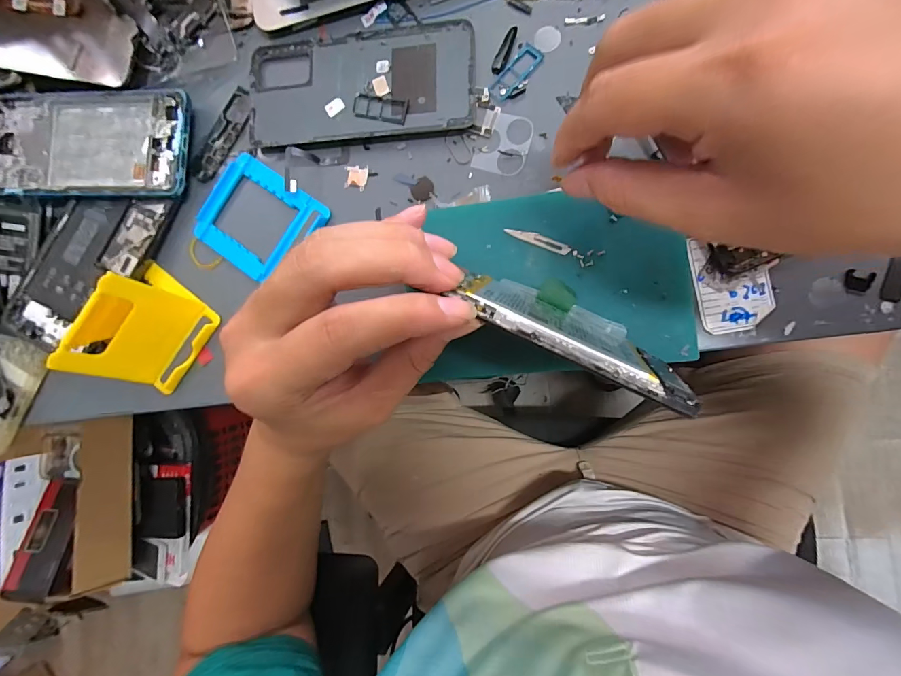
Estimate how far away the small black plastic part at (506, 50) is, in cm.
25.0
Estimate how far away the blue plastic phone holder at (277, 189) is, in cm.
27.0
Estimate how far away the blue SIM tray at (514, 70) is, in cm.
25.0
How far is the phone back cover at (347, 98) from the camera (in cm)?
26.3
